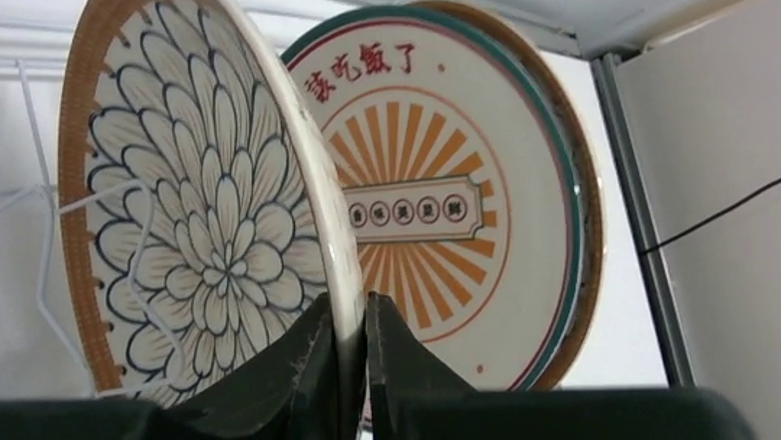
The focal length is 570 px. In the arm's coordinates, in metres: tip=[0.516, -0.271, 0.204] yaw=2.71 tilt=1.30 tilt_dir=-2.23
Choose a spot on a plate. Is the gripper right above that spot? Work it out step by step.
Plate: at (185, 112)
Spot straight below the gripper: (196, 353)
Error right in the picture ≈ -0.030 m
Error up in the picture ≈ 0.079 m
Picture right, in the arm's axes = (cos(yaw), sin(yaw)) = (cos(2.71), sin(2.71)) = (-0.908, 0.418)
Picture up, in the arm's axes = (-sin(yaw), cos(yaw)) = (-0.418, -0.908)
Move = error right × picture right + error up × picture up = -0.030 × (-0.908, 0.418) + 0.079 × (-0.418, -0.908) = (-0.006, -0.084) m
New position = tip + move = (0.516, -0.271) + (-0.006, -0.084) = (0.510, -0.355) m
Distance to move = √((-0.006)² + (-0.084)²) = 0.084 m
Lined up (within 0.02 m)? 0.084 ≥ 0.02, so no
